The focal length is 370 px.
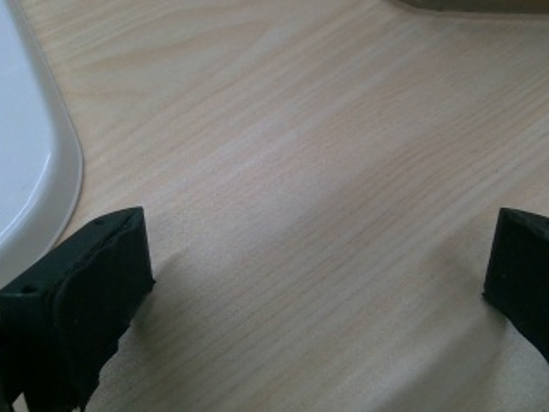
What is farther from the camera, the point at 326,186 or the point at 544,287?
the point at 326,186

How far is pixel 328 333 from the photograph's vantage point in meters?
0.095

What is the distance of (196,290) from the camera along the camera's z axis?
10.2 cm

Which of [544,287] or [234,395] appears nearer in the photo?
[544,287]

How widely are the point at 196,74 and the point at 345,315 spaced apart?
0.098 m

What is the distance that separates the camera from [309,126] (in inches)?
4.88

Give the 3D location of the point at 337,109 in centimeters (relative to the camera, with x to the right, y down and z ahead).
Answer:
(2.1, -3.3, 12.7)

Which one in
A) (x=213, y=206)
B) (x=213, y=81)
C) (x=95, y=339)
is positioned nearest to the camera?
(x=95, y=339)

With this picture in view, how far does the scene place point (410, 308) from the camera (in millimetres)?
97

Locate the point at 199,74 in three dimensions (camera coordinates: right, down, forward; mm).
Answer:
(-27, -48, 136)

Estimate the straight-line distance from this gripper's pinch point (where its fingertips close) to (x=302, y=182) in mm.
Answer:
15

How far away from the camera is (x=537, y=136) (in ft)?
0.390

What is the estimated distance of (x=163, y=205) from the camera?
4.46 inches

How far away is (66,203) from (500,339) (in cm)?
12.5

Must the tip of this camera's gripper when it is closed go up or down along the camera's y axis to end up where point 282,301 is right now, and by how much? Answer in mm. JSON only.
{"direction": "down", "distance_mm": 18}

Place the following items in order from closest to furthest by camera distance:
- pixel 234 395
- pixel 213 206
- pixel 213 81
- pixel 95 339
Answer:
1. pixel 95 339
2. pixel 234 395
3. pixel 213 206
4. pixel 213 81

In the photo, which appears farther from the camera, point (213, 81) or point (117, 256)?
point (213, 81)

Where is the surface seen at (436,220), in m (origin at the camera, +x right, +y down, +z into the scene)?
(0.048, 0.004, 0.108)

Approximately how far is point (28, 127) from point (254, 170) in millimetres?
69

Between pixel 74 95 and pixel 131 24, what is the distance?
0.039 metres

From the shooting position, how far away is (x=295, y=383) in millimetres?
91

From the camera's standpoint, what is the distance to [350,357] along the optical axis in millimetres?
93

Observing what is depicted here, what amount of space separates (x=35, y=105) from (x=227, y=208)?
0.068 meters

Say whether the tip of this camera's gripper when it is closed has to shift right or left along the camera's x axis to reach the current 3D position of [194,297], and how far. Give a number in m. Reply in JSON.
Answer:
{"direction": "left", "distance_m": 0.034}

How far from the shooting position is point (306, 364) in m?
0.092

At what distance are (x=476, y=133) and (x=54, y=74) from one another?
0.151 m

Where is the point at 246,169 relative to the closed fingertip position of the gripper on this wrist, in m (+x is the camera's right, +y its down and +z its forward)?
(-0.022, -0.019, 0.005)
